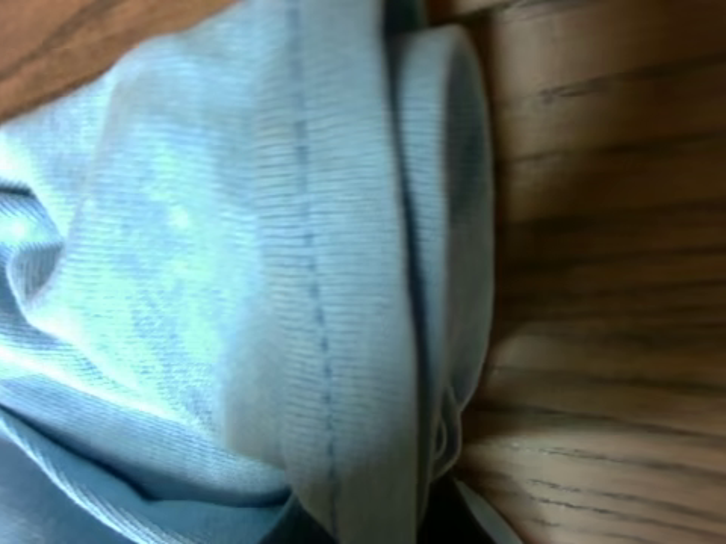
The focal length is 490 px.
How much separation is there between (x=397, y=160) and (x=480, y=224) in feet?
0.049

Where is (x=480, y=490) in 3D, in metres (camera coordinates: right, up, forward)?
(0.024, -0.044, 0.098)

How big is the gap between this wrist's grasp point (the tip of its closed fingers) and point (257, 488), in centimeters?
3.6

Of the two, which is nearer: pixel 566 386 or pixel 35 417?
pixel 566 386

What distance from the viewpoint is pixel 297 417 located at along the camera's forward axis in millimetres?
73

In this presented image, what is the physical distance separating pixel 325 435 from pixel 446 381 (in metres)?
0.020

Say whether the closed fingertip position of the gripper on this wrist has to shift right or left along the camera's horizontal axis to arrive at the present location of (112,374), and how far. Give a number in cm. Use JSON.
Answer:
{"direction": "left", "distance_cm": 5.6}

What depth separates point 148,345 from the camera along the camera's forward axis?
0.099 m

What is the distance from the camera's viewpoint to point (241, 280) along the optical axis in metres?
0.084

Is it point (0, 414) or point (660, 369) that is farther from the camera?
point (0, 414)

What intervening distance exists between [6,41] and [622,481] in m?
0.130

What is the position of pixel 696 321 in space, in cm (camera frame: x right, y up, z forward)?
(4.6, -0.7, 6.6)

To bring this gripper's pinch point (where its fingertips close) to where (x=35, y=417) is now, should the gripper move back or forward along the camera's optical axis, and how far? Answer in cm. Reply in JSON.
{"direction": "forward", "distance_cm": 3.8}

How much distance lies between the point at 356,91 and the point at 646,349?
56 millimetres

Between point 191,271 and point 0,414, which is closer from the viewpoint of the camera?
point 191,271

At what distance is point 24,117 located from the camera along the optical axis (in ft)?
0.298

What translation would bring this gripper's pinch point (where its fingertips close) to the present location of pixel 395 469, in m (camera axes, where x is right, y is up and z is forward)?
(0.002, 0.007, -0.026)

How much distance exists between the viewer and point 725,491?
0.255ft

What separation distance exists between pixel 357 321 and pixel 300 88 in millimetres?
33

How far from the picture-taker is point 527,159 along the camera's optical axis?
64mm

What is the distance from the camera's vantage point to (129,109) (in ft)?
0.259

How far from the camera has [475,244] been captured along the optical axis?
0.229ft

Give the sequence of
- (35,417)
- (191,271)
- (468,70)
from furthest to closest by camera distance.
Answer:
(35,417) > (191,271) > (468,70)

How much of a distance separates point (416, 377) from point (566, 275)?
2.6cm

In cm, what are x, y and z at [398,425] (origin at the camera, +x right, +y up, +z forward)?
(0.5, -2.1, 6.9)

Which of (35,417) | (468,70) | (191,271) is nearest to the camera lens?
(468,70)

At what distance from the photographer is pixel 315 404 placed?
71 millimetres
